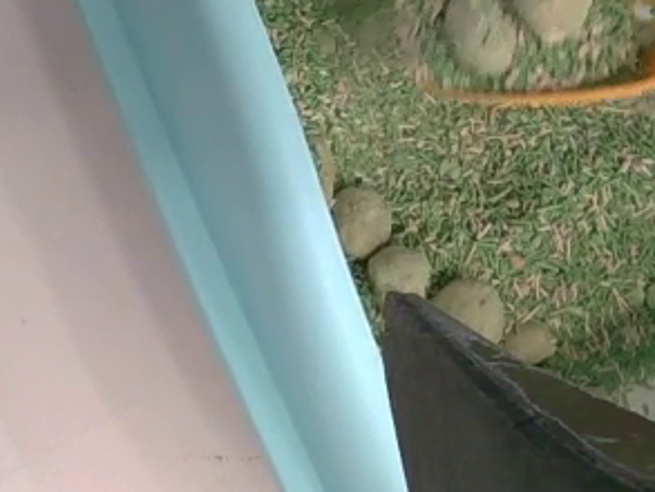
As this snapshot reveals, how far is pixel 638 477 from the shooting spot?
3.11 inches

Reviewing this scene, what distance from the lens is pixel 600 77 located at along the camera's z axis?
0.34 m

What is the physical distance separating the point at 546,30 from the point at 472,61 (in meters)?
0.03

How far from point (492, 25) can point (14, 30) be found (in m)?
0.22

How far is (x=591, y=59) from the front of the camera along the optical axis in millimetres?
334

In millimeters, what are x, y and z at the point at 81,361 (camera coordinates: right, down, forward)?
(-109, 51, 376)

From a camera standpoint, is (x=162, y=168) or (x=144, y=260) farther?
(x=144, y=260)

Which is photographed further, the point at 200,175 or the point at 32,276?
the point at 32,276

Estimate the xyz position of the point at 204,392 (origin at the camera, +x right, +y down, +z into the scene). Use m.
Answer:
(-0.055, 0.065, 0.388)

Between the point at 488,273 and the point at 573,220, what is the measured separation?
0.170 feet

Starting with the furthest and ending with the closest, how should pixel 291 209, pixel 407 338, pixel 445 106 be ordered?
pixel 445 106 → pixel 291 209 → pixel 407 338

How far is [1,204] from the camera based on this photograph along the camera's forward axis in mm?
377

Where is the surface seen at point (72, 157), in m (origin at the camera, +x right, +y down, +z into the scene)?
(-0.117, -0.041, 0.389)

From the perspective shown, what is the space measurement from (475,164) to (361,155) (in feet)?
0.18

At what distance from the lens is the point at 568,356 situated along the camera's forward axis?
0.42m

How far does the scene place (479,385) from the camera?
108 mm

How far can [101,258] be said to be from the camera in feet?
1.26

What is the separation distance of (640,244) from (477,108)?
100mm

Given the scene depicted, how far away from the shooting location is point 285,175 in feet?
0.84

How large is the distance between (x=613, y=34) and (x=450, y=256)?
0.12 meters

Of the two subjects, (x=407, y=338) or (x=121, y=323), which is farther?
(x=121, y=323)

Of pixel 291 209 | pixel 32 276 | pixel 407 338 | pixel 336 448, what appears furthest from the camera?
pixel 32 276

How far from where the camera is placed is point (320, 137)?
382 millimetres
